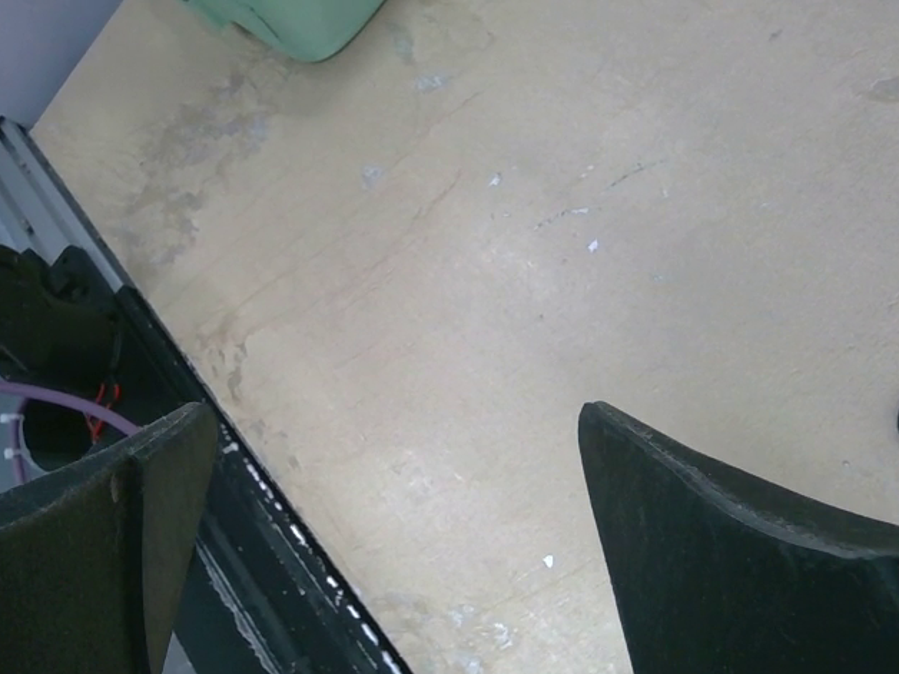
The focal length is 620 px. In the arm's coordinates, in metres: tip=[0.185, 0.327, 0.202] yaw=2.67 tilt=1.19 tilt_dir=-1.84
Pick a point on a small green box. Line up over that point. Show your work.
Small green box: pixel (308, 26)
Going straight down, the gripper lands at: (563, 462)
Error right in the picture ≈ -0.137 m
Error up in the picture ≈ 0.280 m
Picture right, in the arm's axes = (cos(yaw), sin(yaw)) = (cos(2.67), sin(2.67)) = (-0.891, 0.454)
Picture up, in the arm's axes = (-sin(yaw), cos(yaw)) = (-0.454, -0.891)
Move = error right · picture right + error up · picture up = -0.137 · (-0.891, 0.454) + 0.280 · (-0.454, -0.891) = (-0.005, -0.312) m
Target = tip + move = (0.185, 0.327) + (-0.005, -0.312) = (0.180, 0.015) m
Length of the move = √((-0.005)² + (-0.312)²) = 0.312 m
Lined up before moving (within 0.02 m)? 0.312 ≥ 0.02, so no
